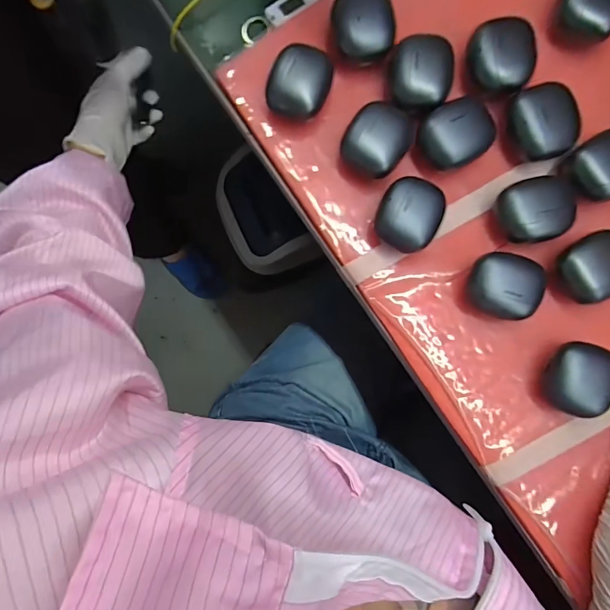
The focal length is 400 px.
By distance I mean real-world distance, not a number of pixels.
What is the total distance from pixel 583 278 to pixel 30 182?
46.0 cm

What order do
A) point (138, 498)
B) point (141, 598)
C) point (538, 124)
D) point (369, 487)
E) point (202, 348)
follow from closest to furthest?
point (141, 598), point (138, 498), point (369, 487), point (538, 124), point (202, 348)

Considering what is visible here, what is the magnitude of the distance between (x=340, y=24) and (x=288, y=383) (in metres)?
0.34

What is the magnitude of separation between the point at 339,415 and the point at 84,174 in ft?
1.18

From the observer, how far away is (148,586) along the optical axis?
0.379 feet

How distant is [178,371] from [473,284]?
898 mm

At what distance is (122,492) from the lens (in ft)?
0.45

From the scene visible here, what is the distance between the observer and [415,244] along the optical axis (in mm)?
333

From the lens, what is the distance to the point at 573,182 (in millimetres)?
353

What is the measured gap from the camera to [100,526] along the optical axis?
0.12 m

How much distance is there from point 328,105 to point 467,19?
138 mm

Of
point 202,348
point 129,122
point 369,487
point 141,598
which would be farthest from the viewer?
point 202,348

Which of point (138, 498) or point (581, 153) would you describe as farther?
point (581, 153)

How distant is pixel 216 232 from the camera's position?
101.6 cm

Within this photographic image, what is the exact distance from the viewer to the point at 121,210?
39.3 centimetres

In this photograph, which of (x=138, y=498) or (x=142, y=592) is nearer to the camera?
(x=142, y=592)

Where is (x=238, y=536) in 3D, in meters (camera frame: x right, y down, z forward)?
(-0.024, 0.082, 0.132)

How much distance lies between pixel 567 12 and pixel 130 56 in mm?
403

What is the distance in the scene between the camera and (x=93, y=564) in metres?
0.12

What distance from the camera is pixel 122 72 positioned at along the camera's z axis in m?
0.43

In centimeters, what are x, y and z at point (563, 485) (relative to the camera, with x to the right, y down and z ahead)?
(21.0, 15.0, 33.3)

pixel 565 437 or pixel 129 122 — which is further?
pixel 129 122

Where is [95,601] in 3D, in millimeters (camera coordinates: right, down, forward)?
(-65, 92, 110)
